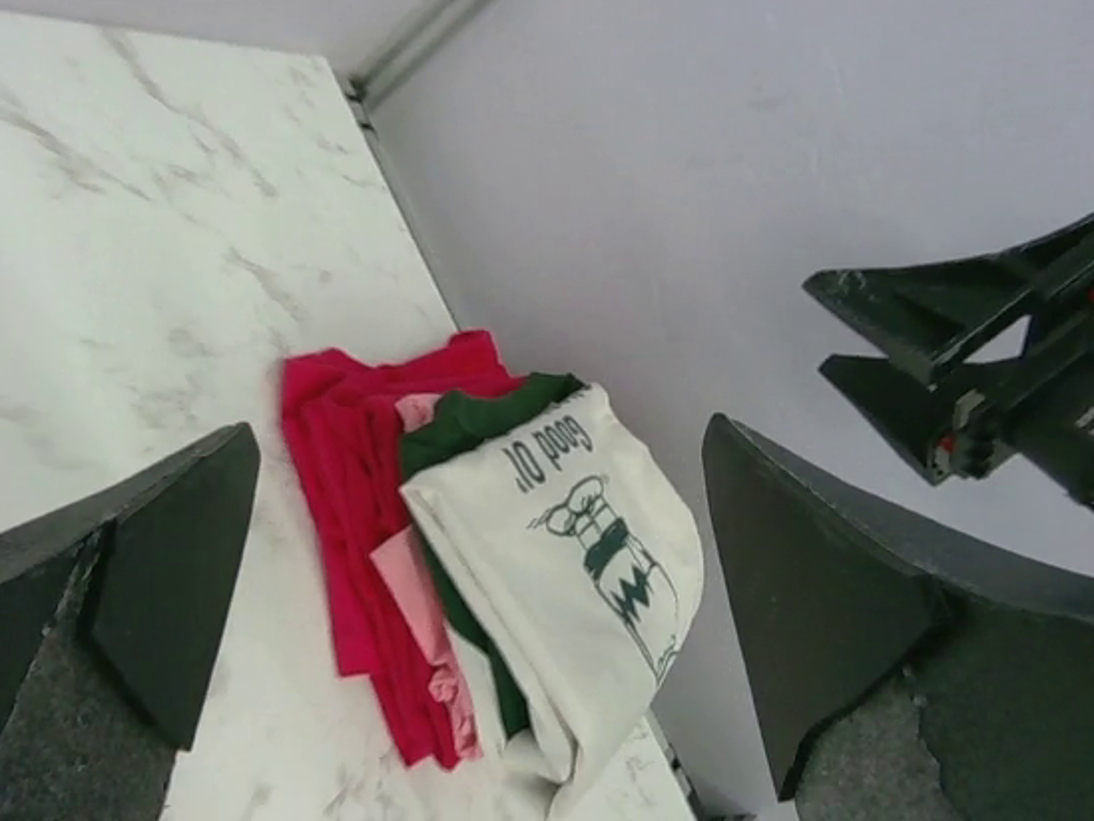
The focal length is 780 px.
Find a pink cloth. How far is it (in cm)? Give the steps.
Position in the image: (401, 562)
Edge pixels: (391, 539), (466, 758)
Span in pixels = sqrt((466 - 391)**2 + (758 - 539)**2) = 231 px
Actual span ~ 13.2 cm
Distance = focal length * actual span / span in pixels = 780 * 13.2 / 231 = 44.6 cm
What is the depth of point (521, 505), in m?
0.444
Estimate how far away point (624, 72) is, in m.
0.594
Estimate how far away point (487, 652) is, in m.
0.406
